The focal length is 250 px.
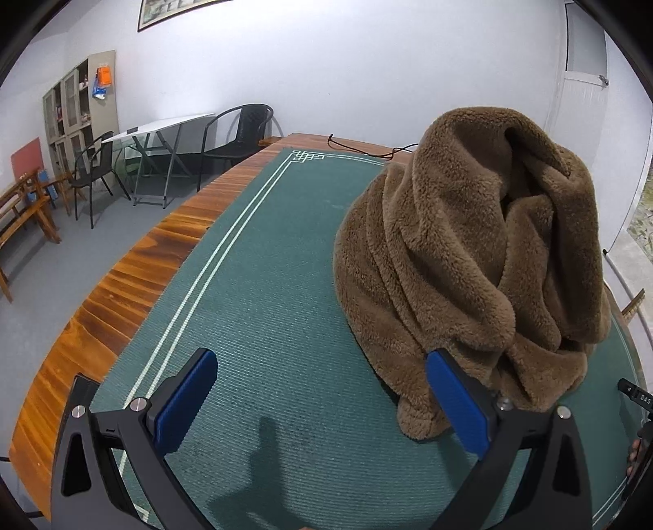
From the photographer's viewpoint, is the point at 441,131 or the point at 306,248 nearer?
the point at 441,131

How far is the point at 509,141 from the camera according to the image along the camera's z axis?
105mm

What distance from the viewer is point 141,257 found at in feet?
0.777

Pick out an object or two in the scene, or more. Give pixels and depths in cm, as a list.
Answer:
- green mat [253,285]: 21.6 cm
- brown fleece garment [469,261]: 11.1 cm
- wooden table [123,285]: 20.3 cm

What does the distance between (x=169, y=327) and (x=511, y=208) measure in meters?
0.260

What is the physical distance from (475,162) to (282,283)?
17.9 cm

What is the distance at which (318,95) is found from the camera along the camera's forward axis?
1.561 m

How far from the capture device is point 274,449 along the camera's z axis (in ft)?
0.397

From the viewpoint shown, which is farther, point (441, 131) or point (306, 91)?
point (306, 91)

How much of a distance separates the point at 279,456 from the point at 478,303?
13.9 cm

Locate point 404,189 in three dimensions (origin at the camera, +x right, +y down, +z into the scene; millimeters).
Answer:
(49, -52, 136)

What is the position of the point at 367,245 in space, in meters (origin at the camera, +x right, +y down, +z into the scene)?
(0.031, -0.022, 0.168)

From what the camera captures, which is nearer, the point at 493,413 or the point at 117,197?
the point at 493,413

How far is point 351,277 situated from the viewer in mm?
180

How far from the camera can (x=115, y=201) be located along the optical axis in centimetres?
182.1

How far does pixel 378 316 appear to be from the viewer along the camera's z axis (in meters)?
0.163

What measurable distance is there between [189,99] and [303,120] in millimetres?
1143

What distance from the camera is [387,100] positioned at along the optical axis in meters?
1.505
